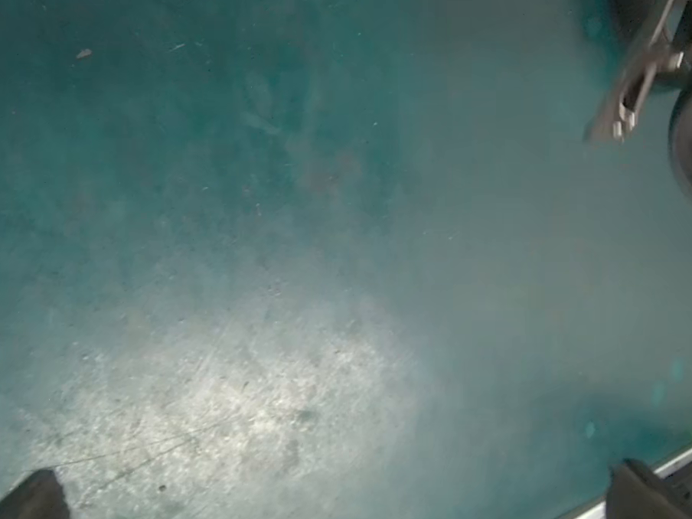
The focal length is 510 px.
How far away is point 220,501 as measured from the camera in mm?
268

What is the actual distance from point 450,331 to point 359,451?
0.089m

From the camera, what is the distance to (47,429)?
0.738 ft

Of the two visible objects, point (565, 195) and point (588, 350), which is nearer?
point (565, 195)

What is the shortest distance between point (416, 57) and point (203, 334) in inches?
7.54

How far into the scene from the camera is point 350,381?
0.300 metres

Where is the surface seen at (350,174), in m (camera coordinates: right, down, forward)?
(0.002, -0.046, 0.287)

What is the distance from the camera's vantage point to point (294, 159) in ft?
0.885

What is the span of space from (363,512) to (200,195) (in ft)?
0.650

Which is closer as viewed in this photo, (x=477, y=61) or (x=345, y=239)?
(x=345, y=239)

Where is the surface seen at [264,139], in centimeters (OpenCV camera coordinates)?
(-4.3, -5.9, 26.1)

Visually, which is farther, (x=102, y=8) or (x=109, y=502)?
(x=109, y=502)

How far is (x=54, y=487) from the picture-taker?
91 millimetres

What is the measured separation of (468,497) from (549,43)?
0.958 feet

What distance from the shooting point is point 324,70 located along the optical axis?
27.3 cm

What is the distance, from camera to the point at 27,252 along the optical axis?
214 millimetres

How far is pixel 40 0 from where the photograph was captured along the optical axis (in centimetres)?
20.5

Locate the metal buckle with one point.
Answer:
(655, 64)
